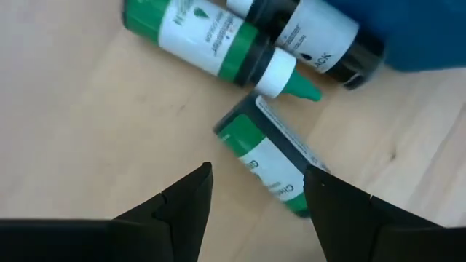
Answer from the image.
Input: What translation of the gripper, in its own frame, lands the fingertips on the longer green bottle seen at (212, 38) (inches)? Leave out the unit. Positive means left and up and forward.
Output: [0.9, 2.4, 1.5]
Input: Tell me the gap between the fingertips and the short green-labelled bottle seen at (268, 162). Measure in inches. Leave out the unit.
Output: 0.9
